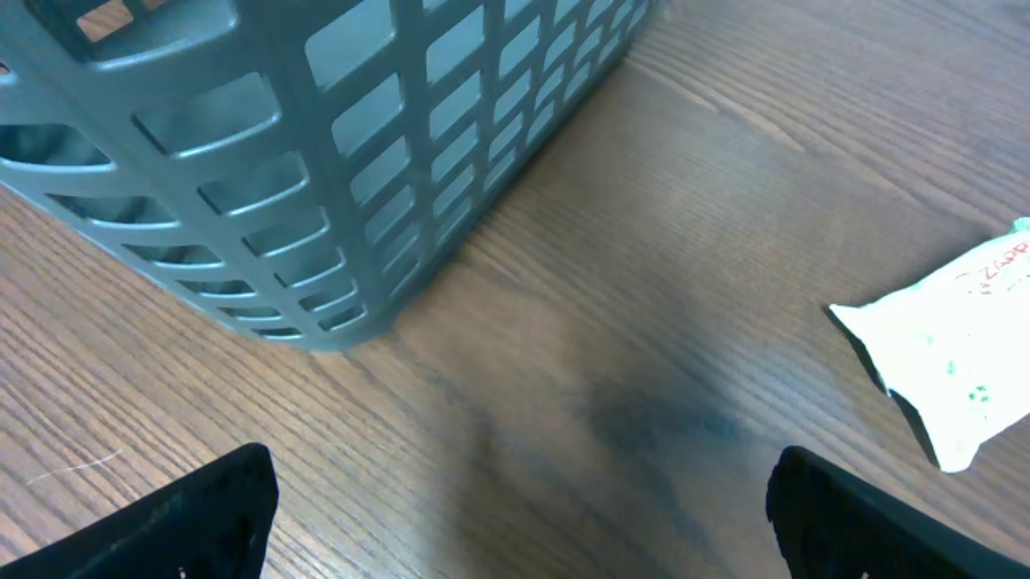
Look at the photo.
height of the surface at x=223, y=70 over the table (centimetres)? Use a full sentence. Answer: The surface at x=223, y=70 is 17.2cm above the table.
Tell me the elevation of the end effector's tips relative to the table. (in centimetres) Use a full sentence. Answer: The tool tip's height over the table is 13.5cm.
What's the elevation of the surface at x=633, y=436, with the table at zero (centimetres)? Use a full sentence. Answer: The surface at x=633, y=436 is 0.0cm above the table.
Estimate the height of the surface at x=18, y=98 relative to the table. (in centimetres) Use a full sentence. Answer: The surface at x=18, y=98 is 17.2cm above the table.
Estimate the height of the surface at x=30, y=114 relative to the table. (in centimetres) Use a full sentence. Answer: Relative to the table, the height of the surface at x=30, y=114 is 16.9cm.
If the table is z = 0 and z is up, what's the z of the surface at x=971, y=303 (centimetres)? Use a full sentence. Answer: Measured up from the table, the surface at x=971, y=303 is at 2.1cm.
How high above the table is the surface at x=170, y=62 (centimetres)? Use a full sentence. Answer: Relative to the table, the height of the surface at x=170, y=62 is 17.5cm.
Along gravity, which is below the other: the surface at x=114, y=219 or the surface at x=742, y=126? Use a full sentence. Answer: Of the surface at x=114, y=219 and the surface at x=742, y=126, the surface at x=742, y=126 is lower.
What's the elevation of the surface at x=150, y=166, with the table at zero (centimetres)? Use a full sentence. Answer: The surface at x=150, y=166 is 15.4cm above the table.
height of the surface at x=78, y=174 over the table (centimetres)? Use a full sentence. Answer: The surface at x=78, y=174 is 15.1cm above the table.
